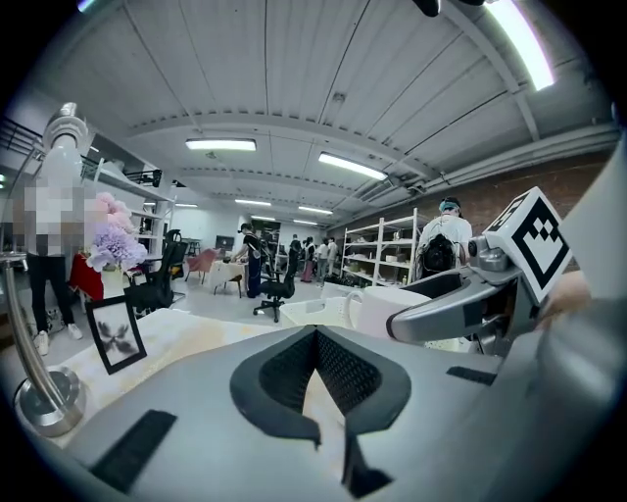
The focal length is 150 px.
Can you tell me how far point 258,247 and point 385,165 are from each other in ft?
9.479

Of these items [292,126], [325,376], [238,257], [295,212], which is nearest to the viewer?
[325,376]

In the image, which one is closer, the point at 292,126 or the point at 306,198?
the point at 292,126

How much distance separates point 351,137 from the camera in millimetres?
1824

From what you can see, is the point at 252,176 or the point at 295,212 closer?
the point at 252,176

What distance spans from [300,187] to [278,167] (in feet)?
3.237

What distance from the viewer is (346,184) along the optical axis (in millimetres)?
3630

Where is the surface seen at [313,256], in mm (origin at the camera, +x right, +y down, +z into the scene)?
(3, 76, 4737)

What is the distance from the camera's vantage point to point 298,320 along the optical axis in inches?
15.09

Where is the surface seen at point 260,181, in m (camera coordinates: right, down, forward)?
(-1.460, -2.000, 3.732)

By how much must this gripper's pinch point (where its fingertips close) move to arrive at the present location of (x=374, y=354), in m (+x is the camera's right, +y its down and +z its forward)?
(0.022, -0.005, -0.050)

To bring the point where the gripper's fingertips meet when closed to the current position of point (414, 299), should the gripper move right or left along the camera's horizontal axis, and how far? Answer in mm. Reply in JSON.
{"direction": "right", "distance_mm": 94}

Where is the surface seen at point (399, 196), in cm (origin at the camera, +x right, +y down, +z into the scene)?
(205.0, -136.8, 310.0)

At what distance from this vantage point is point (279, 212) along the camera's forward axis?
4857 millimetres

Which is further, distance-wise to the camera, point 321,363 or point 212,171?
point 212,171

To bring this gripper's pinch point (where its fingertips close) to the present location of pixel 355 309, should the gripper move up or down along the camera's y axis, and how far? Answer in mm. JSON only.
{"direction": "down", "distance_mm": 126}

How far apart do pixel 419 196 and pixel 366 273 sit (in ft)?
7.630

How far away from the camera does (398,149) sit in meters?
1.960

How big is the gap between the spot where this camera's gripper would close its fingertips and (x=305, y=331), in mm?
19

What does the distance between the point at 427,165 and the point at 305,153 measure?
2323mm

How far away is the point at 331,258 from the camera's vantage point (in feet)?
15.257

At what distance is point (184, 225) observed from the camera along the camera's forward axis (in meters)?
4.285

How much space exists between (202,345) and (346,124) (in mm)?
2611

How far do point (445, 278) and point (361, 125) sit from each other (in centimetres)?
244.4

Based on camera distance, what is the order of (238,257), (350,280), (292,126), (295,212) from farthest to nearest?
(295,212), (350,280), (238,257), (292,126)

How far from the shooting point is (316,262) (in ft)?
15.798

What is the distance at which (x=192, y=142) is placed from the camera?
1589 millimetres
